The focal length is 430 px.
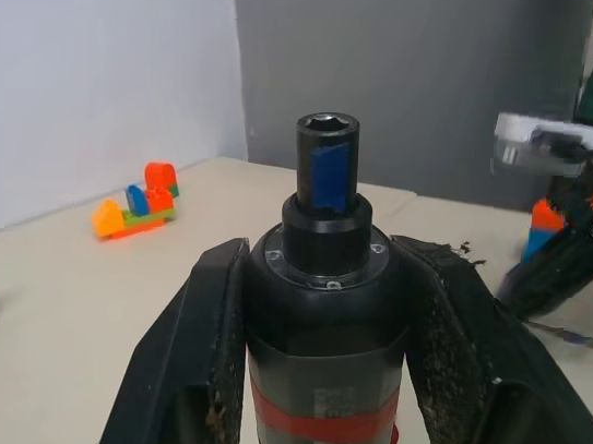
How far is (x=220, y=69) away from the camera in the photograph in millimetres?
801

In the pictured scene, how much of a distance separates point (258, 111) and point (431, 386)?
0.813 meters

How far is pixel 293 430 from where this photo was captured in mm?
89

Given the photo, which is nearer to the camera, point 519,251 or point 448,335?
point 448,335

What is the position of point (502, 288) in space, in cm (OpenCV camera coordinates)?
(13.7, 4.4, 29.1)

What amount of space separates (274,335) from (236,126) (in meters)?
0.822

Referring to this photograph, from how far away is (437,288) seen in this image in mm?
72

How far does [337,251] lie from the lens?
7.6 cm

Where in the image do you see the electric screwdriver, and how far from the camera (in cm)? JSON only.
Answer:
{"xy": [325, 309], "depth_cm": 7.5}

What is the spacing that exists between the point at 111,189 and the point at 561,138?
0.637 meters

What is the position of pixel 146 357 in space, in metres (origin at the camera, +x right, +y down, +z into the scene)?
(-0.022, 0.020, 0.063)

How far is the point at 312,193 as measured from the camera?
7.5cm

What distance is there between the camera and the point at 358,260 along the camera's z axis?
7.8 centimetres

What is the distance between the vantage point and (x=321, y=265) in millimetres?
77

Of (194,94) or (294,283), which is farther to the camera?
(194,94)

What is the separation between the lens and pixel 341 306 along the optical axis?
7.5cm

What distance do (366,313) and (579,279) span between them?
0.211 m
